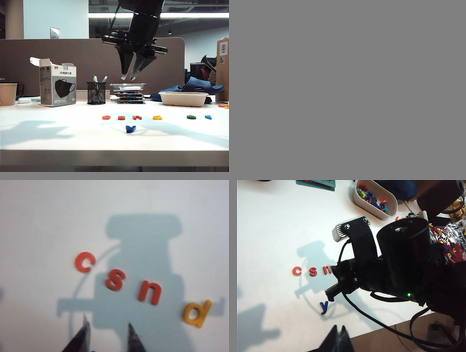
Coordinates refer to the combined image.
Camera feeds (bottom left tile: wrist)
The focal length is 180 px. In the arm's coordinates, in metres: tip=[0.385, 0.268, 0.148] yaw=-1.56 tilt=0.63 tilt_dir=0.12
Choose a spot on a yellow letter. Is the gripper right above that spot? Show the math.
Yellow letter: at (197, 313)
Spot straight below the gripper: (125, 296)
Gap right in the picture ~ 0.081 m
Gap up in the picture ~ -0.016 m
Picture right, in the arm's axes = (cos(yaw), sin(yaw)) = (cos(-1.56), sin(-1.56)) = (0.011, -1.000)
Picture up, in the arm's axes = (-sin(yaw), cos(yaw)) = (1.000, 0.011)
Move = gap right * picture right + gap up * picture up = 0.081 * (0.011, -1.000) + (-0.016) * (1.000, 0.011) = (-0.015, -0.081) m
New position = tip + move = (0.385, 0.268) + (-0.015, -0.081) = (0.370, 0.187) m
Distance to move = sqrt((-0.015)**2 + (-0.081)**2) = 0.082 m
Lined up (within 0.02 m)? 0.082 >= 0.02, so no
